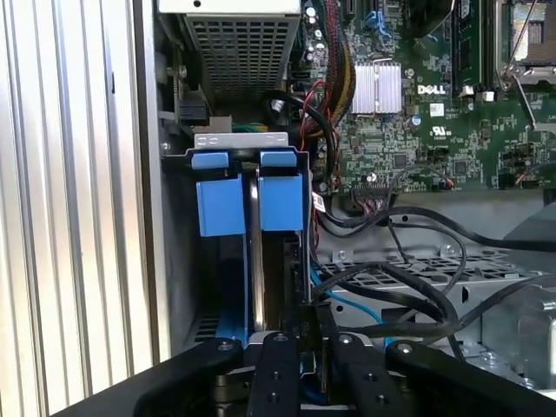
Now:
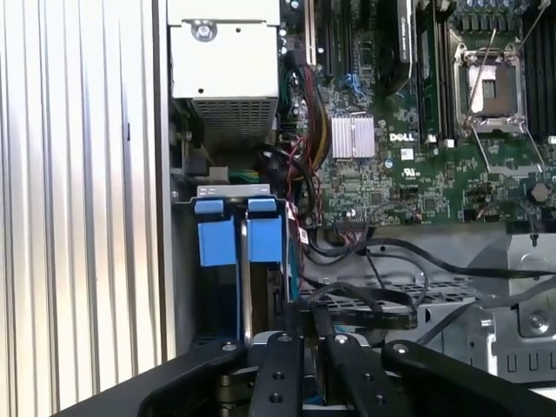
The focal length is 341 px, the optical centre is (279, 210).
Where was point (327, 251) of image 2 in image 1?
[343, 221]
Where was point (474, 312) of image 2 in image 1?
[531, 292]
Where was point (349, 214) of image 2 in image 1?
[370, 178]
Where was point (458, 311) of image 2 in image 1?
[506, 290]
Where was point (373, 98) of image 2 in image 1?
[400, 43]
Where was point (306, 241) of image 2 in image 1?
[322, 209]
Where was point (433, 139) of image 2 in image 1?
[470, 91]
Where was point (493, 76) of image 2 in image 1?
[542, 17]
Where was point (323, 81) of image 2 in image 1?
[342, 21]
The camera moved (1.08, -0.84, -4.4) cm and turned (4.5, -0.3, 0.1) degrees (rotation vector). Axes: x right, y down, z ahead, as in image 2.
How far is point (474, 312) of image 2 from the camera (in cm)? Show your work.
In image 1: (531, 292)
Lens distortion: small
Without the rotation = (531, 292) rotated by (-4.5, 0.3, -0.1) degrees = (540, 321)
Parallax in x = 540 - 474 = 66 px
Pixels from centre = 540 - 279 = 261 px
Depth = (focal length * move right - pixels from centre * move ahead) / parallax = (341 * 1.08 - 261 * (-4.4)) / 66 = (368.28 - (-1148.4)) / 66 = 1516.68 / 66 = 23.0 cm
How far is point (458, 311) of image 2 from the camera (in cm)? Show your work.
In image 1: (506, 290)
Lens distortion: small
Without the rotation = (506, 290) rotated by (-4.5, 0.3, -0.1) degrees = (514, 319)
Parallax in x = 514 - 458 = 56 px
Pixels from centre = 514 - 279 = 235 px
Depth = (focal length * move right - pixels from centre * move ahead) / parallax = (341 * 1.08 - 235 * (-4.4)) / 56 = (368.28 - (-1034)) / 56 = 1402.28 / 56 = 25.0 cm
